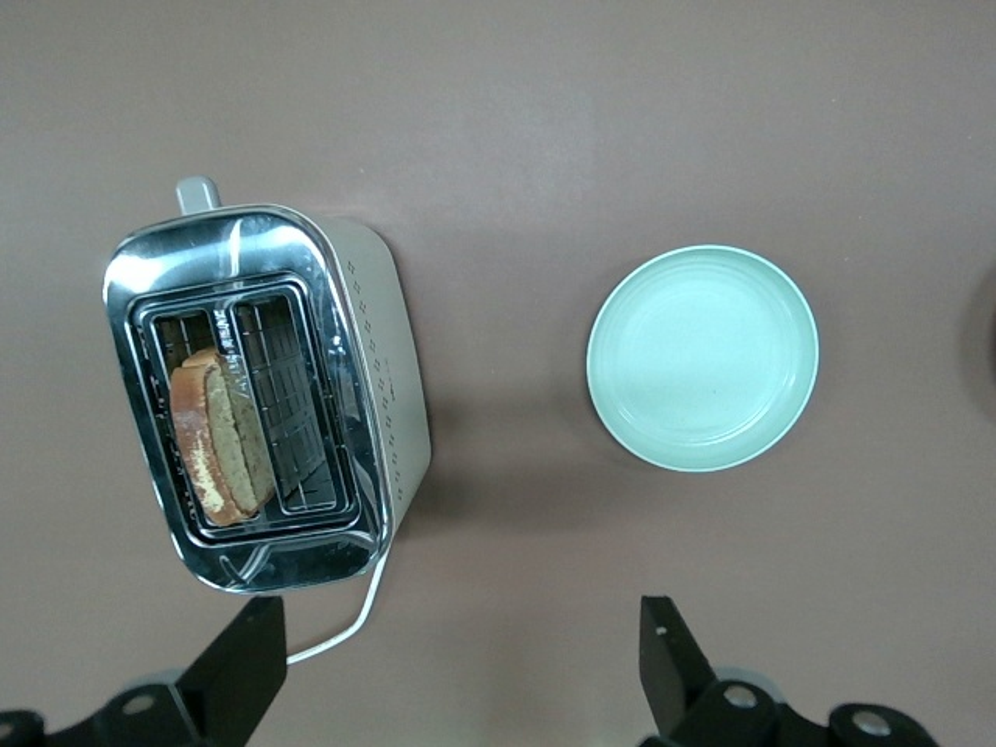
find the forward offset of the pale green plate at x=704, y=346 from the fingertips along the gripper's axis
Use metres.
0.376m.
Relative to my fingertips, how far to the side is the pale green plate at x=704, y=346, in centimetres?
Right 18.8cm.
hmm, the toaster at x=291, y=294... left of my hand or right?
Left.
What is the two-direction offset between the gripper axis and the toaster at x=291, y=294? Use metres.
Left 0.117m, up 0.096m.
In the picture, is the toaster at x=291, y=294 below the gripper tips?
No.
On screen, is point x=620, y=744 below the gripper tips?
Yes.
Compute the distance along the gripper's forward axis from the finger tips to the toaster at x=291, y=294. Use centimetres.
20.5cm.
